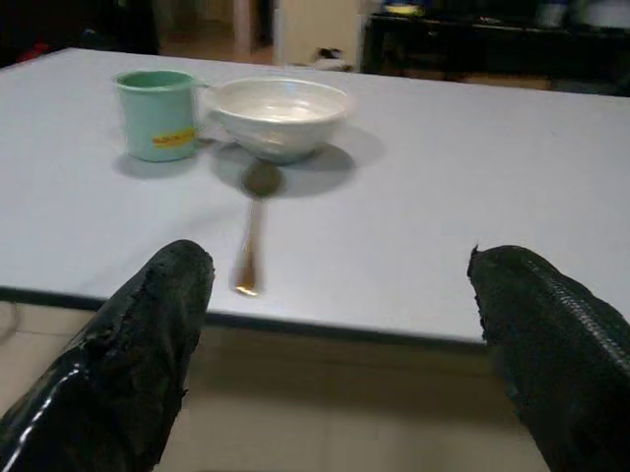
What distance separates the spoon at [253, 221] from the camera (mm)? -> 338
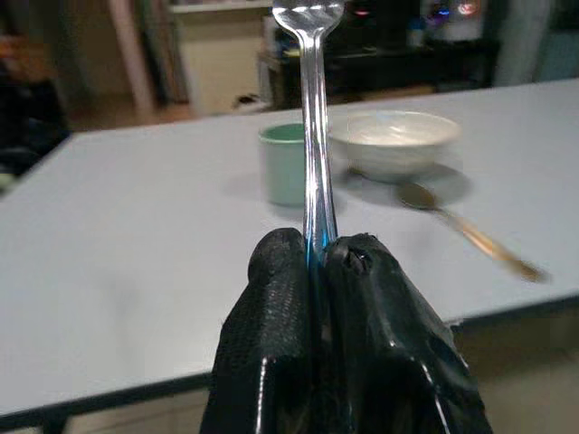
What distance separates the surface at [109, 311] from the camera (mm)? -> 286
